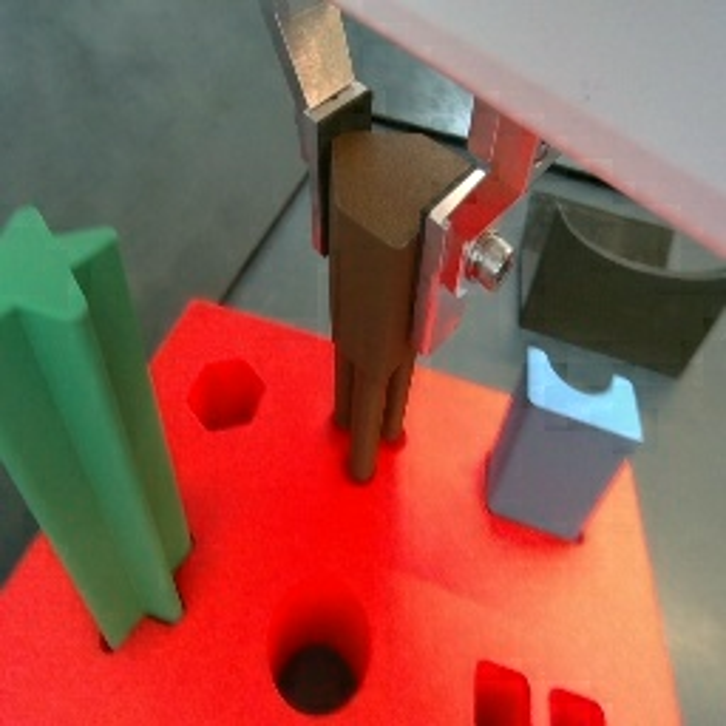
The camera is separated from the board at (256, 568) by 16.3 cm.
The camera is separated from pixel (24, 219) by 9.5 cm.
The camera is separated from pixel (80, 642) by 14.4 cm.
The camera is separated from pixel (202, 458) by 18.7 cm.
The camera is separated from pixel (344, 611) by 17.2 cm.
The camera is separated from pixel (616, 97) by 6.1 cm.
